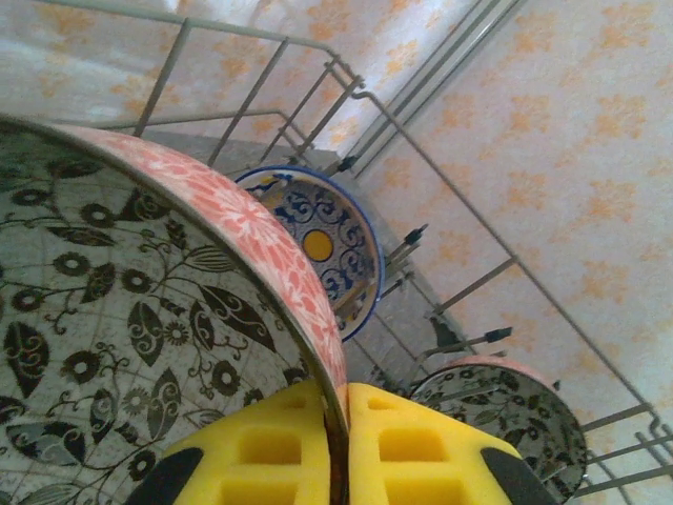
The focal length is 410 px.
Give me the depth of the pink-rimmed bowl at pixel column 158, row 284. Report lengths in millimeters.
118 millimeters
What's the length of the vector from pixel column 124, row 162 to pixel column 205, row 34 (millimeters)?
341 millimeters
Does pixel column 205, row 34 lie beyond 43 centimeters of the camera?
no
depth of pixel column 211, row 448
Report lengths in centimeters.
6.4 centimeters
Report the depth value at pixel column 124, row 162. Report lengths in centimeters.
6.1 centimeters
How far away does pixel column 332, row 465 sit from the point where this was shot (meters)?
0.070 meters
